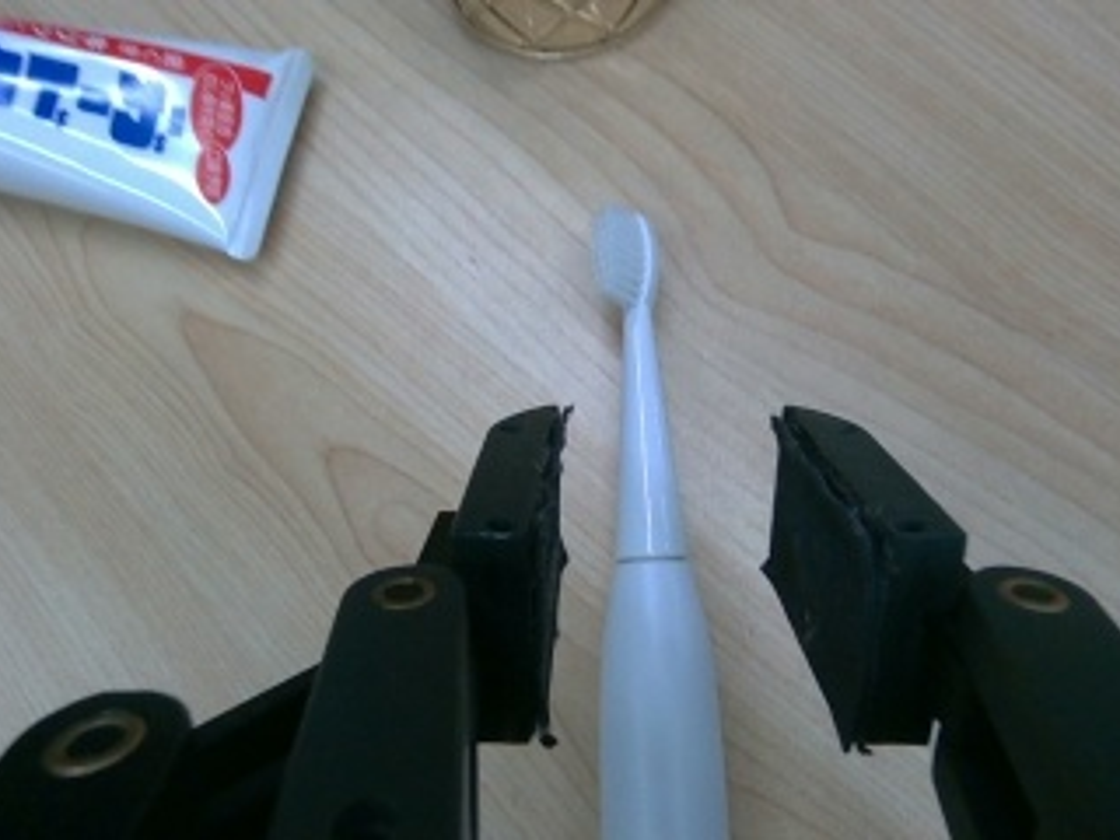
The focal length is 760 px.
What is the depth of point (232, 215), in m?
0.188
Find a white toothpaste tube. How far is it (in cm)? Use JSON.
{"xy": [127, 131], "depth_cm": 18.6}
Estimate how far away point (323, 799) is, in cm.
4.9
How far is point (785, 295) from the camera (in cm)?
18.4
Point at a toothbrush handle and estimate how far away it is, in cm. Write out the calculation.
Location: (663, 803)
Edge pixels: (605, 702), (717, 698)
Size in pixels = √((717 - 605)² + (702 - 698)²) = 112 px
Actual size ≈ 2.2 cm
Depth = focal length × actual size / size in pixels = 760 × 2.2 / 112 = 14.9 cm
